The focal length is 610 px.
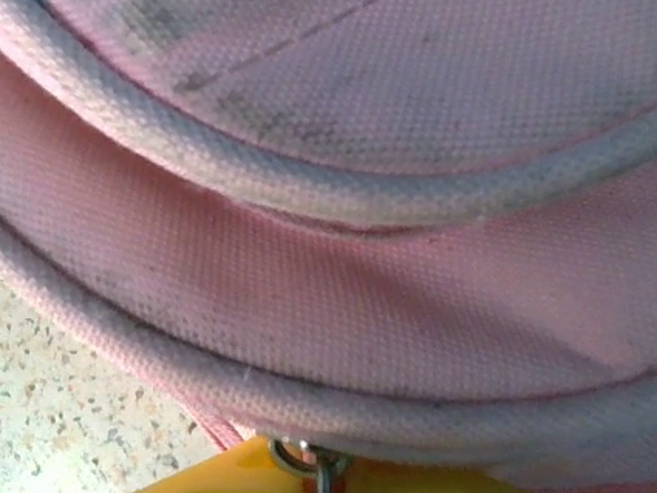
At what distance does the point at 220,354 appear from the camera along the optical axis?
0.060 meters

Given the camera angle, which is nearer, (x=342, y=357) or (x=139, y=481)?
(x=342, y=357)

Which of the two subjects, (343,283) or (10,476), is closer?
(343,283)

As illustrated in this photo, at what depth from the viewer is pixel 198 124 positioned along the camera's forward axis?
0.185 feet

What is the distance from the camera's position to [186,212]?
0.063 m

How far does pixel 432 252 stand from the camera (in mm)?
64

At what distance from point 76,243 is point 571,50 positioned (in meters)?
0.054

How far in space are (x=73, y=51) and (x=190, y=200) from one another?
0.018m

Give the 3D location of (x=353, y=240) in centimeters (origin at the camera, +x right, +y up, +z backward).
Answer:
(0.3, 0.1, -6.4)

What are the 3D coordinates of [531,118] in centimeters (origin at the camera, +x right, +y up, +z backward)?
(2.0, 1.3, -6.0)

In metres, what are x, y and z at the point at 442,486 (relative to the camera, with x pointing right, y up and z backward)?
(0.014, -0.028, -0.072)

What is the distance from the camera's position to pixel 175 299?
2.37 inches

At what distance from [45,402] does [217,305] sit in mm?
158

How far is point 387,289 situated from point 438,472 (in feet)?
0.087

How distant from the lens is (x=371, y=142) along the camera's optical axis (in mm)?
58

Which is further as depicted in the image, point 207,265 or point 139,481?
point 139,481

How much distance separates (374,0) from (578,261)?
0.035 metres

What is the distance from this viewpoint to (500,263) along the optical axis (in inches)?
2.53

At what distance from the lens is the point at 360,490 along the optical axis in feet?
0.231

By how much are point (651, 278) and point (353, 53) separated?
3.9cm

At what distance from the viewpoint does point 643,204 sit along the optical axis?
65 millimetres
